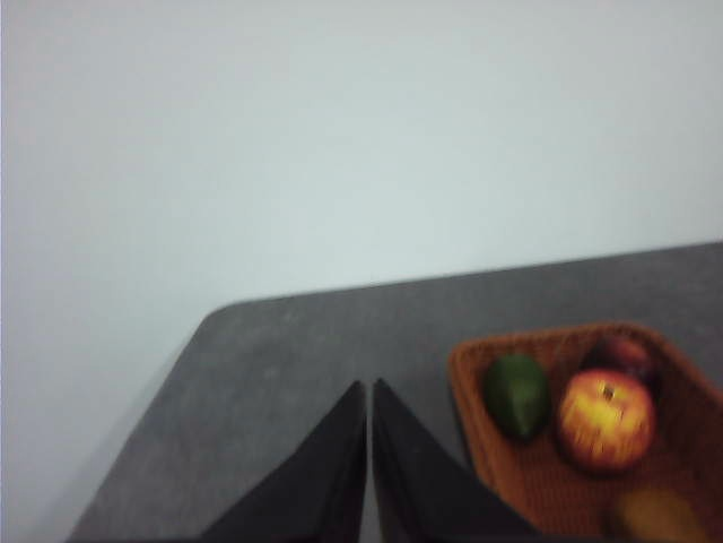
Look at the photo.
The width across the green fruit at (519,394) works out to 2.1 in.
